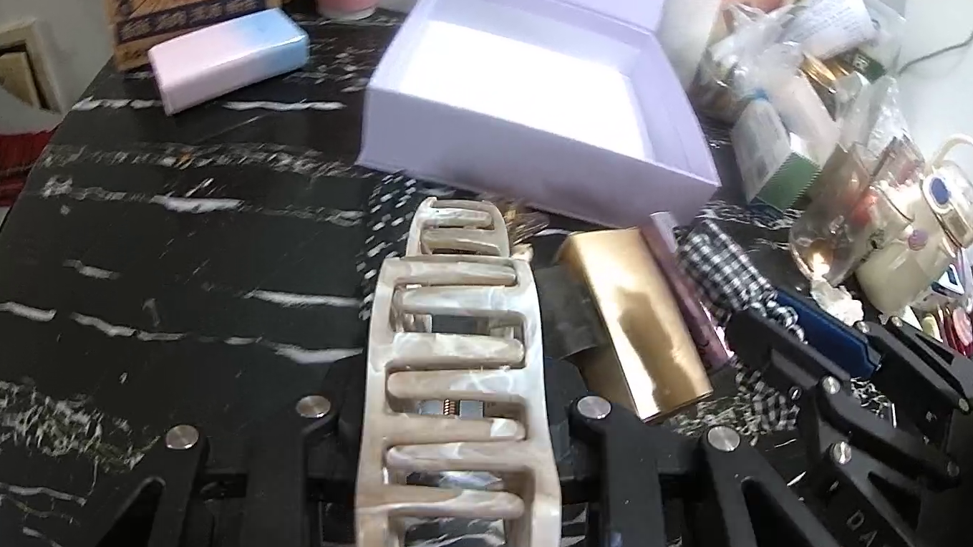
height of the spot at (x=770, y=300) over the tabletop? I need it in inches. About 3.8 inches.
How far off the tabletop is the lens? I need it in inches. About 7.8 inches.
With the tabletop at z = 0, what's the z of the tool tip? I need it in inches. About 3.0 inches.
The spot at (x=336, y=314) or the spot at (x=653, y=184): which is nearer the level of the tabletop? The spot at (x=336, y=314).
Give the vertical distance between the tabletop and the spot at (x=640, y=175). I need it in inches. About 1.9 inches.
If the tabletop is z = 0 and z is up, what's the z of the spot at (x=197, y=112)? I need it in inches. About 0.0 inches.
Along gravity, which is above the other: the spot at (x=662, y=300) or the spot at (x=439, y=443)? The spot at (x=439, y=443).
